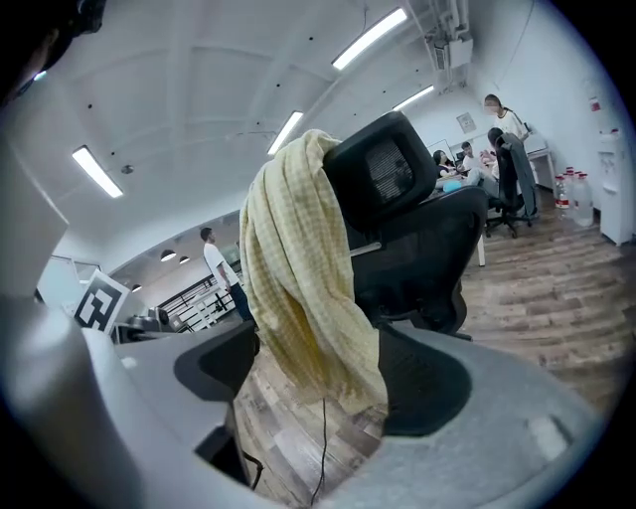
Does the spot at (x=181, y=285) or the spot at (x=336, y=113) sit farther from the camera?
the spot at (x=181, y=285)
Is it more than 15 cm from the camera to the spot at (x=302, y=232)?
no
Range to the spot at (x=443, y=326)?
43.4 cm
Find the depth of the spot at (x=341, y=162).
13.3 cm
